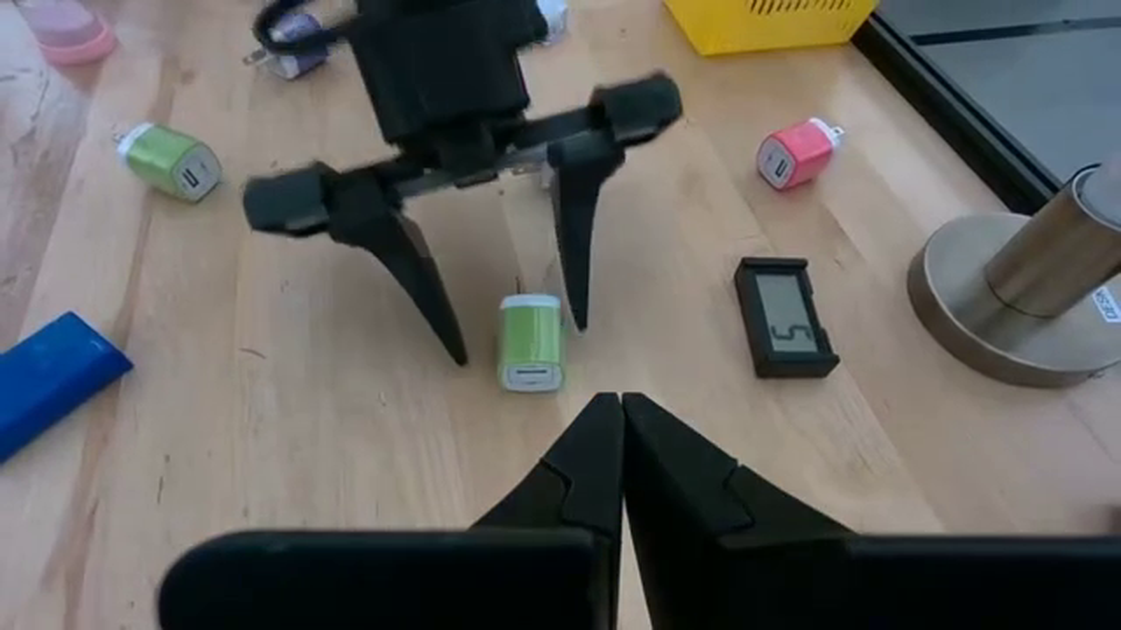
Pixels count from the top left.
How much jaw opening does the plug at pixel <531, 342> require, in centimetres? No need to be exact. Approx. 3 centimetres
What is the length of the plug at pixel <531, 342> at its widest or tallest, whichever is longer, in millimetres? Approx. 43 millimetres
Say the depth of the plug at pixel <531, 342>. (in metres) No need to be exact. Approx. 0.24 metres
